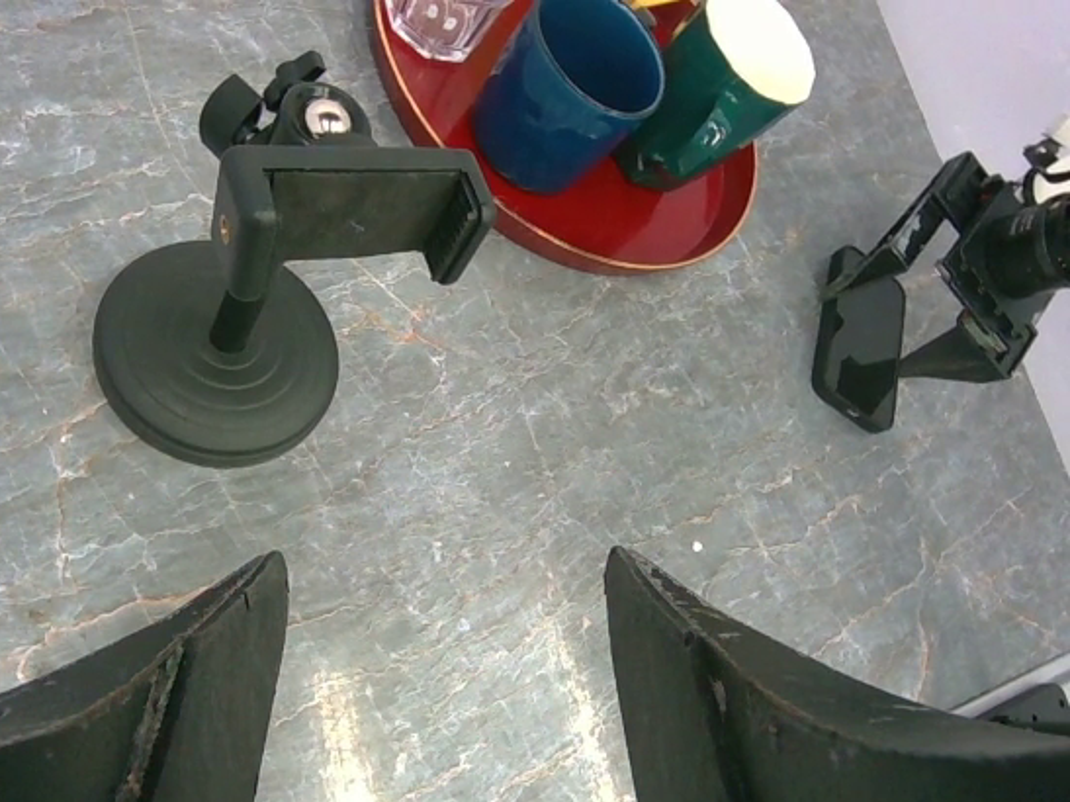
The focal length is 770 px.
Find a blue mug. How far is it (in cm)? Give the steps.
Location: (589, 57)
Endpoints: (512, 39), (617, 144)
Size in the image = sqrt((617 - 512)^2 + (144 - 39)^2) = 148 px
True size: about 8.0 cm
Distance = focal length * true size / size in the image = 770 * 8.0 / 148 = 41.6 cm
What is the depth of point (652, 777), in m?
0.113
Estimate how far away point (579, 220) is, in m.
0.492
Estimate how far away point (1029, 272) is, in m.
0.479
